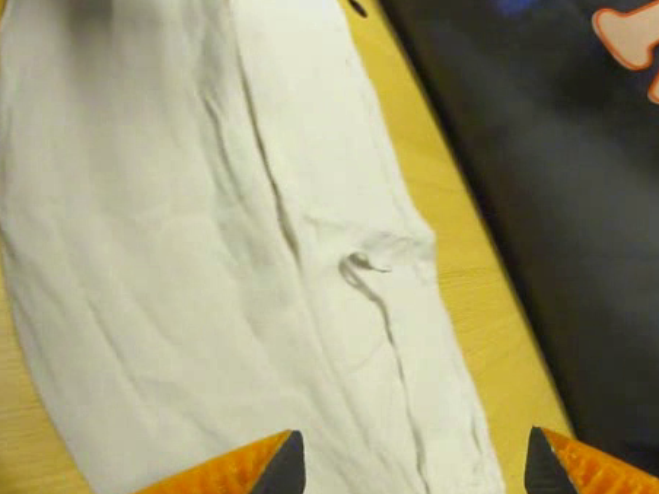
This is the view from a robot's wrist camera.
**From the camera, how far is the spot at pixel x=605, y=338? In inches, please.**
24.0 in, roughly.

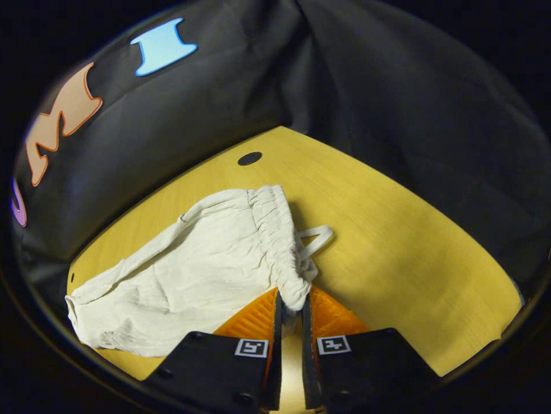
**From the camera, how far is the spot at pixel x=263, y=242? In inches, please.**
7.0 in, roughly.

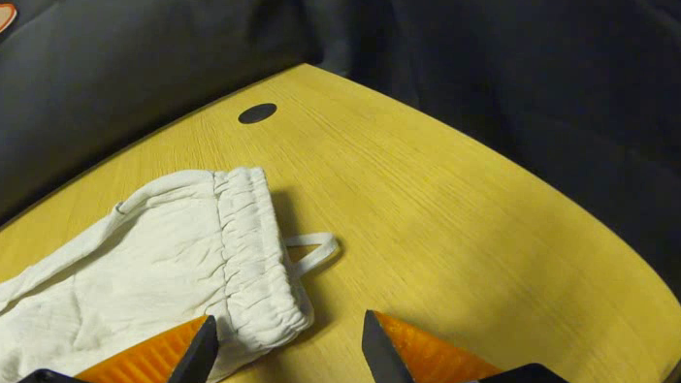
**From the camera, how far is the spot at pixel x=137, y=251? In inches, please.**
7.7 in, roughly.

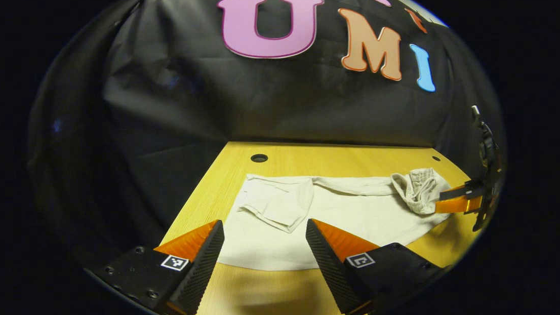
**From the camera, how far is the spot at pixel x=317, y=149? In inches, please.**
22.0 in, roughly.

